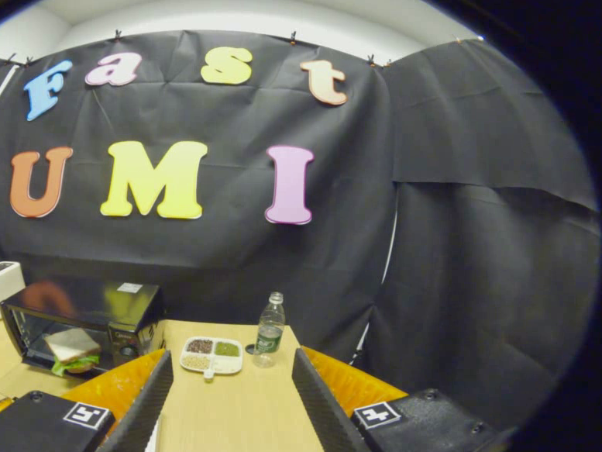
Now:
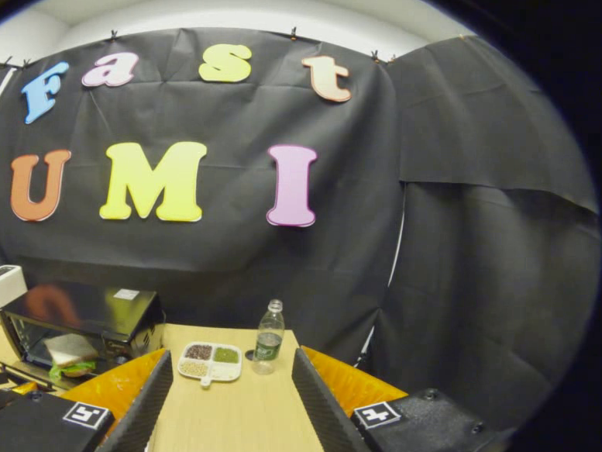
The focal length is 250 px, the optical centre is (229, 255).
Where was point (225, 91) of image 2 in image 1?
[225, 93]
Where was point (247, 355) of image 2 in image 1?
[248, 349]
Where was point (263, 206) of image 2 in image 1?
[262, 204]
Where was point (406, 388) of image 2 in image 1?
[404, 386]
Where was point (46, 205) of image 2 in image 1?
[46, 202]
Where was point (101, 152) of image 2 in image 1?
[103, 150]
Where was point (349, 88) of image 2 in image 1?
[345, 92]
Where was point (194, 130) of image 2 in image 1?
[195, 130]
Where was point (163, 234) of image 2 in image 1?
[164, 231]
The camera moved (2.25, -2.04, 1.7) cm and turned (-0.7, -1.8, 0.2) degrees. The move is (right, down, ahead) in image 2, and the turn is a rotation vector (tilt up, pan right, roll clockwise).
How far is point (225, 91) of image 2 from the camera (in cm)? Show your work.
In image 1: (225, 93)
Lens distortion: too large to triangulate
Depth by eye ≈ 65.9 cm
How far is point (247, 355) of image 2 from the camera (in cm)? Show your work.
In image 1: (248, 349)
Lens distortion: too large to triangulate
Depth by eye ≈ 61.5 cm
